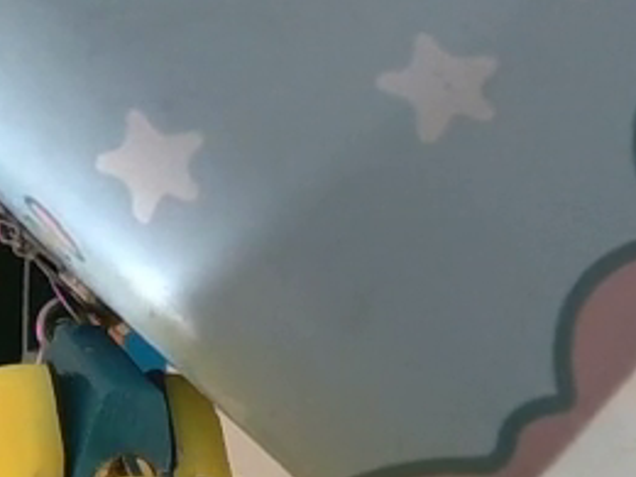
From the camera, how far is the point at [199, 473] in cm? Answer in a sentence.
The depth is 12 cm.

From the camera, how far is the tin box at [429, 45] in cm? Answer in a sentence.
The depth is 6 cm.

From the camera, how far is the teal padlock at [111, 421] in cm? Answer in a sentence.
The depth is 11 cm.

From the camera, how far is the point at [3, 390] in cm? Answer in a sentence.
The depth is 11 cm.

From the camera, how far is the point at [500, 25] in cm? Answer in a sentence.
The depth is 6 cm.

